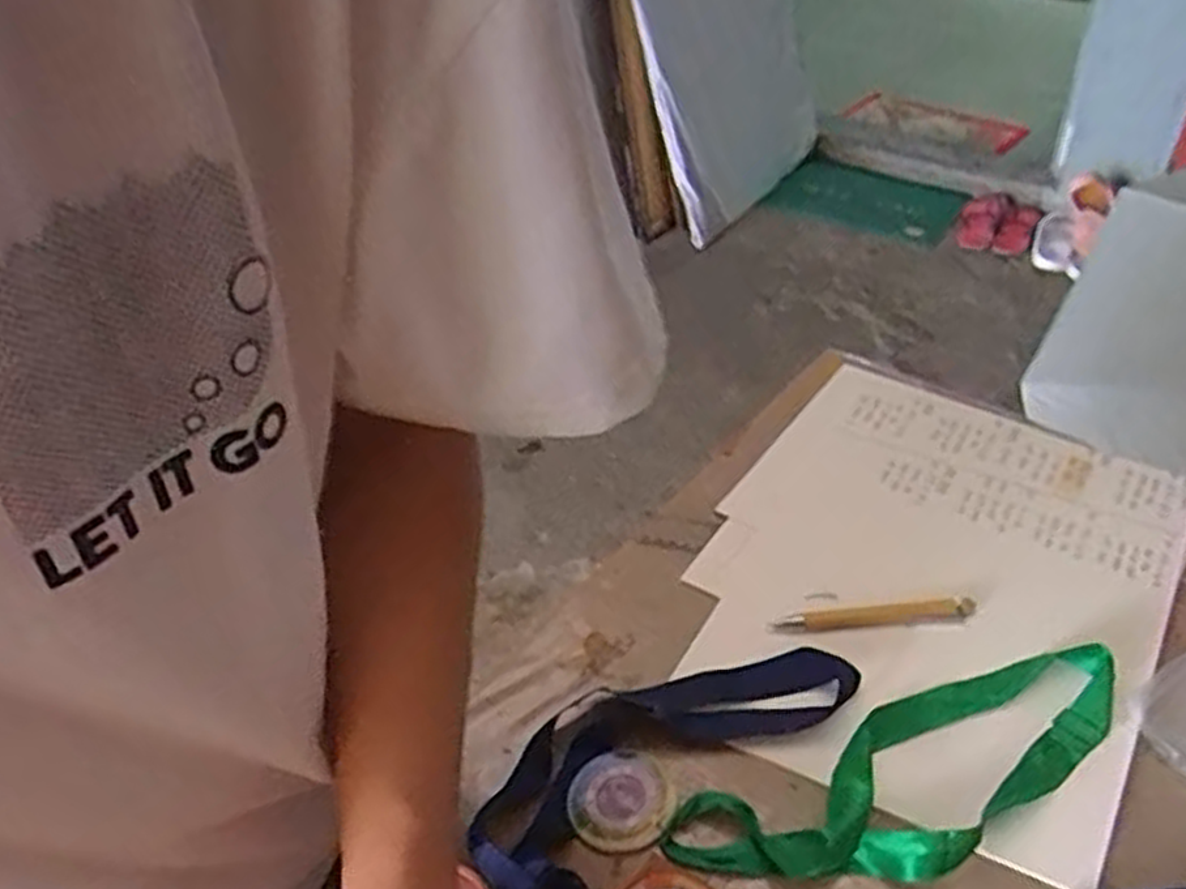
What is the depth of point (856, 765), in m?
0.517
